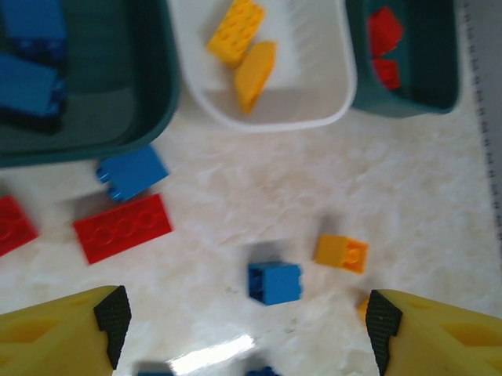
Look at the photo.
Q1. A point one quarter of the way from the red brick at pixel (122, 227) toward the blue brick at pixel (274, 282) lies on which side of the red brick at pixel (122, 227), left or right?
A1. Right

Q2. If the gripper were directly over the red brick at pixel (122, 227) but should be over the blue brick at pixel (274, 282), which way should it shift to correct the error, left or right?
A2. Right

